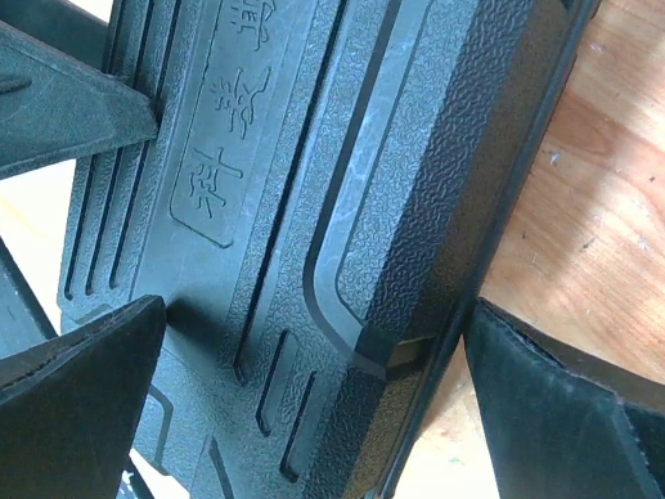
Along the viewing direction, how far away is point <485, 94>? Measure in millimetres. Reply in plain English. Answer: Looking through the camera, point <485, 94> is about 102mm away.
Point <196, 238> or point <91, 428>: which one is farther away from the camera? Reply in plain English. Answer: Between point <91, 428> and point <196, 238>, the one that lies farther from the camera is point <196, 238>.
What's the depth of point <278, 25> in this frame? Measure in millimetres. Reply in plain English. Answer: From the look of it, point <278, 25> is 126mm from the camera.
How far away does point <435, 311> sit from the point where this was shot? Measure in millimetres. Reply in plain English. Answer: Point <435, 311> is at a depth of 123mm.
